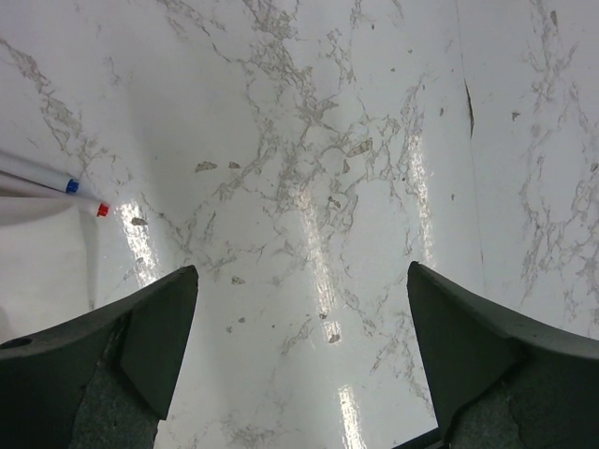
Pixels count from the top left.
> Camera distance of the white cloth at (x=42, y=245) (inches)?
The white cloth sits about 8.3 in away.
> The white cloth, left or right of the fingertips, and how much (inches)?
Probably 5.9 in left.
